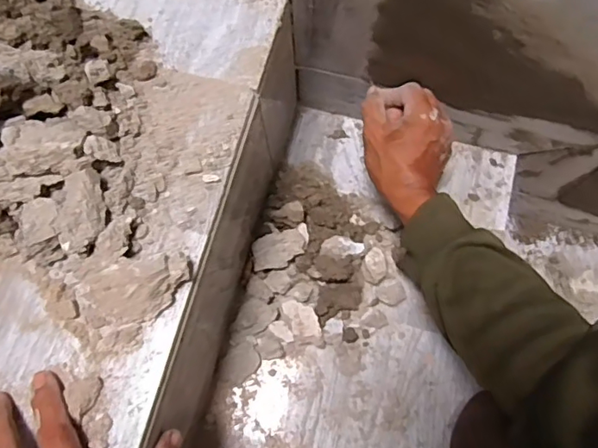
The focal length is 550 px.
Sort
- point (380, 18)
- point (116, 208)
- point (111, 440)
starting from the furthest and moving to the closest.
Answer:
1. point (380, 18)
2. point (116, 208)
3. point (111, 440)

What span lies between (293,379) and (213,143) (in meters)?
0.259

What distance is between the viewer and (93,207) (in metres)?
0.386

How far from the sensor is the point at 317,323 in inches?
21.06

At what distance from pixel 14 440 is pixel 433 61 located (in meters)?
0.438

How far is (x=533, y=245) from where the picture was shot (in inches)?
30.20

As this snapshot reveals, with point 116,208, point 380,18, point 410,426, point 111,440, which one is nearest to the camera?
point 111,440

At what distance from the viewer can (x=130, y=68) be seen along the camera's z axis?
17.19 inches

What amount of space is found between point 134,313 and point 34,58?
205 mm

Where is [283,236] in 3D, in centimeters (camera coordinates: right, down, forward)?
(-1.6, 1.3, 55.9)

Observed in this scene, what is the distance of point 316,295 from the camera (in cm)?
56.6

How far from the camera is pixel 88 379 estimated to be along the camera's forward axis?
372 millimetres

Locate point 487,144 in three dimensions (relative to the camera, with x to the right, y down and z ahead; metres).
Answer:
(0.210, -0.088, 0.605)

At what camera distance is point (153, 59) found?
44.1 centimetres

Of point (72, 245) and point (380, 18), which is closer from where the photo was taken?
point (72, 245)

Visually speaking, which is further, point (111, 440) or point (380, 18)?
point (380, 18)

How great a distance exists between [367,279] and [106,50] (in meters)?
0.326

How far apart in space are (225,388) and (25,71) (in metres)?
0.336

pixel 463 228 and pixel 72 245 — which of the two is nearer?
pixel 72 245

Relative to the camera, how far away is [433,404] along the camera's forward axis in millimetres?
539

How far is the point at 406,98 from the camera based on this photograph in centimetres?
50.6

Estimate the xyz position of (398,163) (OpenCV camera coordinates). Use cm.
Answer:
(9.0, -5.5, 49.5)

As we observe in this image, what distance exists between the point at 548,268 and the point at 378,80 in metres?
0.403
